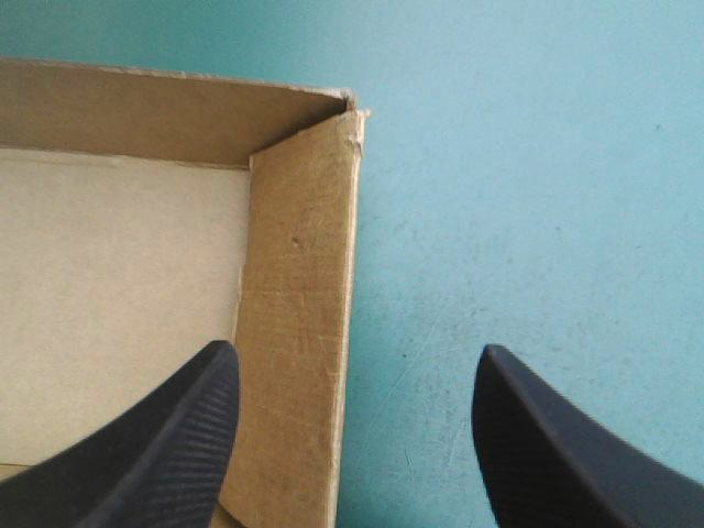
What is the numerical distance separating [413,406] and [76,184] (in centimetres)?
23.9

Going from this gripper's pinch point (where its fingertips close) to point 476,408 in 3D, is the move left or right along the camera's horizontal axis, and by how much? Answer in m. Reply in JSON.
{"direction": "right", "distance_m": 0.026}

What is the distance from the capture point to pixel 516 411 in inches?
3.76

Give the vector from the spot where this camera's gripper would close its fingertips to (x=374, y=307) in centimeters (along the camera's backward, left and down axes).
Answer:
(-19.7, -1.3, 0.8)

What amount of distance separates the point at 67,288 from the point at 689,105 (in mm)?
386

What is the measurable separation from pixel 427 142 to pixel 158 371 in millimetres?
207

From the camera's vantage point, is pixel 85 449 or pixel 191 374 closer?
pixel 85 449

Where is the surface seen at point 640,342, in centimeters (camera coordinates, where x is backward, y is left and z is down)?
(-31.5, -16.7, 6.0)

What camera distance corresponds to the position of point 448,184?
32.8cm

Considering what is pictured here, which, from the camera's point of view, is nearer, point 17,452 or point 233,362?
point 233,362

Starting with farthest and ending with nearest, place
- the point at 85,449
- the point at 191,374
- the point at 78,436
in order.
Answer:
the point at 78,436 → the point at 191,374 → the point at 85,449

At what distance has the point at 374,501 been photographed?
0.306 m

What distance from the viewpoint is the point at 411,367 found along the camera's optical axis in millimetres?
315

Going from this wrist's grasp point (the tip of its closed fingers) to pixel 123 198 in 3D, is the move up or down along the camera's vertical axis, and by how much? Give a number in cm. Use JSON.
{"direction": "up", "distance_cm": 5.6}

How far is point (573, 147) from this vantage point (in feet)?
1.083

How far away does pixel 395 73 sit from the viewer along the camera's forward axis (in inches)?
13.27

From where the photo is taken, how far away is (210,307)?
0.319 meters

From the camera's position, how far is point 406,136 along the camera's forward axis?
332 mm

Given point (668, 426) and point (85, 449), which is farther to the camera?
point (668, 426)

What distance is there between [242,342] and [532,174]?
7.74 inches

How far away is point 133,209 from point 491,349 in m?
0.269

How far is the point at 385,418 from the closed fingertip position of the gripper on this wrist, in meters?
0.203

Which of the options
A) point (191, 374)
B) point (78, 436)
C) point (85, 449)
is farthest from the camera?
point (78, 436)

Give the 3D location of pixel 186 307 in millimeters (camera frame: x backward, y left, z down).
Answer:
(-319, 96, 40)

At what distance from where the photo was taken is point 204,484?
99 mm

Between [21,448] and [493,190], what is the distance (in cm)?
31.0

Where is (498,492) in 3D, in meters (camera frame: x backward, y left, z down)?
(-0.105, -0.028, 0.048)
